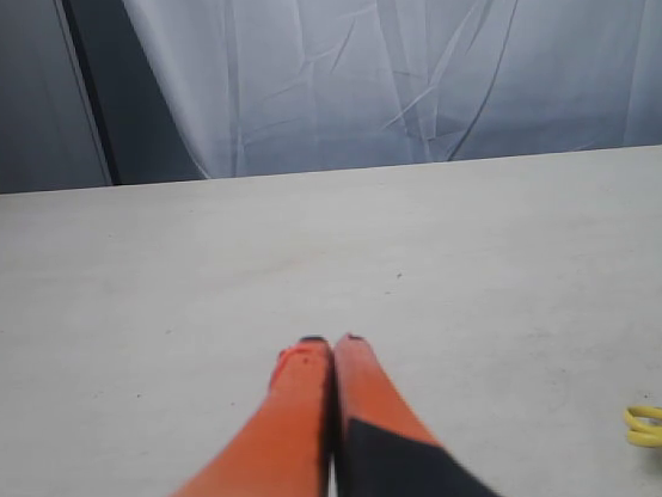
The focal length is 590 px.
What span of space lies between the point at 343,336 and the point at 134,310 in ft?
0.587

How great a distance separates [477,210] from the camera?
587 millimetres

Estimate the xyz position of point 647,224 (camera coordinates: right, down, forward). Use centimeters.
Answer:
(28.7, -2.3, 54.0)

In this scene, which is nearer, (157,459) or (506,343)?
(157,459)

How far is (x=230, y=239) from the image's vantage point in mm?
572

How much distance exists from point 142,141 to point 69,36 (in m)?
0.194

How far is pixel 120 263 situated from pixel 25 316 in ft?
0.301

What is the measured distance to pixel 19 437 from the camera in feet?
1.227

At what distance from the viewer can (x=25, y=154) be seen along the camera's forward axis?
3.275ft

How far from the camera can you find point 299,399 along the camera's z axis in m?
0.091

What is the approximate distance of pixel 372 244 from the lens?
54.4 centimetres

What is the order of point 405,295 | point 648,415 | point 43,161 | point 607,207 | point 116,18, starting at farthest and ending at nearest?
1. point 43,161
2. point 116,18
3. point 607,207
4. point 405,295
5. point 648,415

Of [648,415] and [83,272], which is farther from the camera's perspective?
[83,272]

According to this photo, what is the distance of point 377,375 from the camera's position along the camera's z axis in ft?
0.321

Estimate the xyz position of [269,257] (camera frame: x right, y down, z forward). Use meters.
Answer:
(-0.056, 0.008, 0.537)

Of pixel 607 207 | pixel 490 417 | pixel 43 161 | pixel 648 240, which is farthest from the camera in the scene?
pixel 43 161

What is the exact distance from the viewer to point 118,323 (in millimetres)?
469

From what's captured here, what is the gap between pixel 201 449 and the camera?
1.166 feet

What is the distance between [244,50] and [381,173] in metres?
0.231

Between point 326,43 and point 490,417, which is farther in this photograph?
point 326,43

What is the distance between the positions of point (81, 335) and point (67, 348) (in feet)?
0.053

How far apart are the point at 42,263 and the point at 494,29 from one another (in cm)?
57.0

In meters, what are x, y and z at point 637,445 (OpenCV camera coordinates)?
(0.154, 0.099, 0.305)
